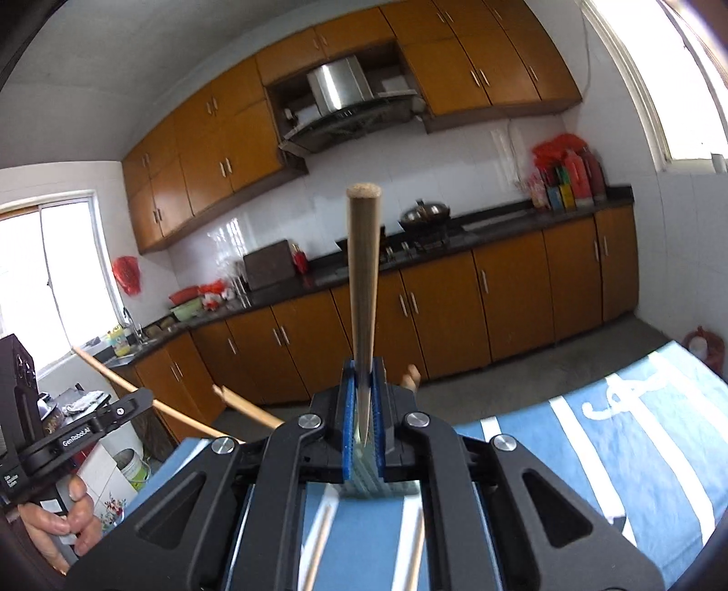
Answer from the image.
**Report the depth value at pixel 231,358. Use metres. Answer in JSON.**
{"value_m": 1.74}

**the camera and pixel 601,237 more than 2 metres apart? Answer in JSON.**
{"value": false}

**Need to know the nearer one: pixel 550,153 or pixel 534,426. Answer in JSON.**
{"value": "pixel 534,426"}

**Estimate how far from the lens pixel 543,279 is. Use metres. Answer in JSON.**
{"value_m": 1.29}

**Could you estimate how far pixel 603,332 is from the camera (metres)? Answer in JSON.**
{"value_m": 1.29}

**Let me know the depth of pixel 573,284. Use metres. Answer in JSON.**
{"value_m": 1.26}

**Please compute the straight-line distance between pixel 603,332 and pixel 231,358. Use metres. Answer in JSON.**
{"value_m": 2.48}

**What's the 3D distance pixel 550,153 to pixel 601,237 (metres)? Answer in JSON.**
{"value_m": 0.67}

